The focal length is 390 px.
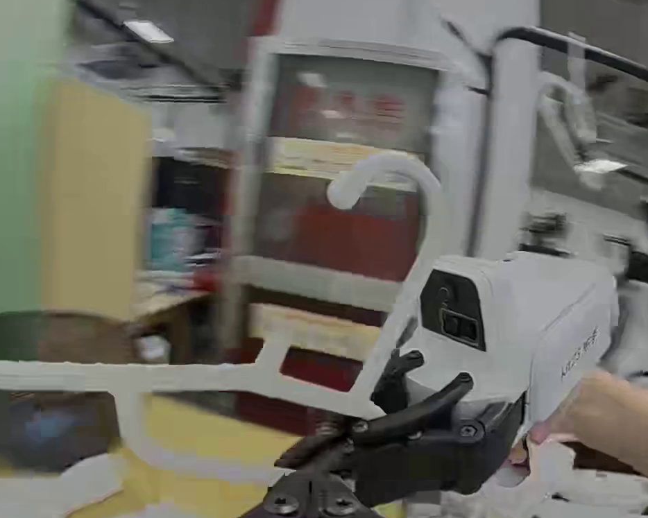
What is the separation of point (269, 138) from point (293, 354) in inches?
28.75

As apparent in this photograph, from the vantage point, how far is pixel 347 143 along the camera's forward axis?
1224 millimetres

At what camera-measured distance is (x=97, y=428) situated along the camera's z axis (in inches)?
18.28

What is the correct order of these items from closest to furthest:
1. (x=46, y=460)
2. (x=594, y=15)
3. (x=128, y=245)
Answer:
(x=46, y=460), (x=128, y=245), (x=594, y=15)

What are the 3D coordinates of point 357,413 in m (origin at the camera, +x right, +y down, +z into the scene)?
(0.016, 0.069, 0.168)

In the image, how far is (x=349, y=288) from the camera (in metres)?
1.257

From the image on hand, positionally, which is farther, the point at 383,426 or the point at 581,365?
the point at 581,365

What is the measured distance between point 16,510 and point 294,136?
1.201 meters

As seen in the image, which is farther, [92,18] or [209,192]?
[92,18]

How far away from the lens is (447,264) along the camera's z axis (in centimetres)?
18.2

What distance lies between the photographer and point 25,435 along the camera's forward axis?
38.5cm

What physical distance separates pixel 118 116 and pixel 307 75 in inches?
24.37

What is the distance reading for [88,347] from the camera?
646mm

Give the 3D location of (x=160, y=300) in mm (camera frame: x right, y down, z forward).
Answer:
(-628, 151, 1428)

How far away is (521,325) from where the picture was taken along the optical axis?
0.167m

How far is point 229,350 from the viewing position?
1350 mm

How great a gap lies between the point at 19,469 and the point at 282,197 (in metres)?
1.050

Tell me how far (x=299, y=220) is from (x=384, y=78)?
1.782 feet

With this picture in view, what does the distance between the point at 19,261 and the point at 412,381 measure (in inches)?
30.96

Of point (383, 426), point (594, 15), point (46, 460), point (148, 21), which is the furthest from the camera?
point (148, 21)

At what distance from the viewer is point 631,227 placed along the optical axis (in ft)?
18.355

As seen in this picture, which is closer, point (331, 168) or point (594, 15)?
point (331, 168)

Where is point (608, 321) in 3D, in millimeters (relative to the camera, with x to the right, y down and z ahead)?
(174, 33, 200)
